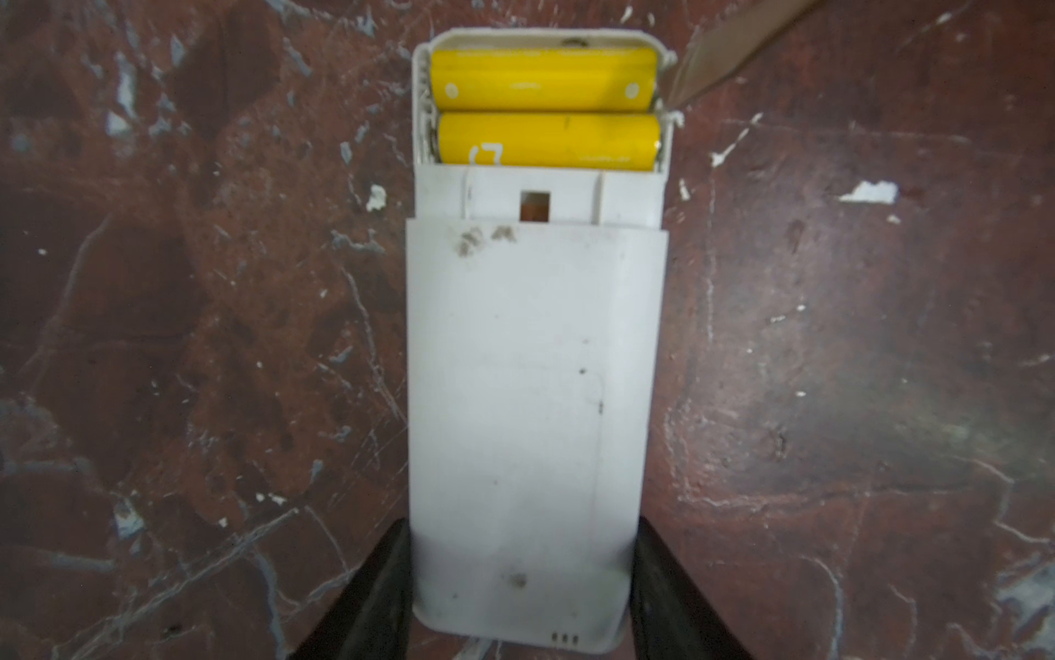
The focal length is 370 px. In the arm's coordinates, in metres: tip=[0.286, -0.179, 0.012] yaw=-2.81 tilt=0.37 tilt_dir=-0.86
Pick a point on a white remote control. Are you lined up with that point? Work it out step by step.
White remote control: pixel (526, 400)
Spot straight below the gripper: (522, 543)
Error right in the picture ≈ 0.003 m
Error up in the picture ≈ 0.039 m
Picture right, in the arm's axes = (cos(yaw), sin(yaw)) = (cos(-2.81), sin(-2.81)) = (-0.946, -0.326)
Picture up, in the arm's axes = (-sin(yaw), cos(yaw)) = (0.326, -0.946)
Move = error right × picture right + error up × picture up = 0.003 × (-0.946, -0.326) + 0.039 × (0.326, -0.946) = (0.010, -0.038) m
New position = tip + move = (0.286, -0.179) + (0.010, -0.038) = (0.296, -0.217) m
Length of the move = √(0.010² + (-0.038)²) = 0.039 m
Lined up (within 0.02 m)? 0.039 ≥ 0.02, so no
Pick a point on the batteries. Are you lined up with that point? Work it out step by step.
Batteries: pixel (543, 137)
Spot straight below the gripper: (522, 543)
Error right in the picture ≈ 0.006 m
Error up in the picture ≈ 0.088 m
Picture right, in the arm's axes = (cos(yaw), sin(yaw)) = (cos(-2.81), sin(-2.81)) = (-0.946, -0.326)
Picture up, in the arm's axes = (-sin(yaw), cos(yaw)) = (0.326, -0.946)
Move = error right × picture right + error up × picture up = 0.006 × (-0.946, -0.326) + 0.088 × (0.326, -0.946) = (0.023, -0.085) m
New position = tip + move = (0.286, -0.179) + (0.023, -0.085) = (0.309, -0.264) m
Length of the move = √(0.023² + (-0.085)²) = 0.088 m
Lined up (within 0.02 m)? 0.088 ≥ 0.02, so no
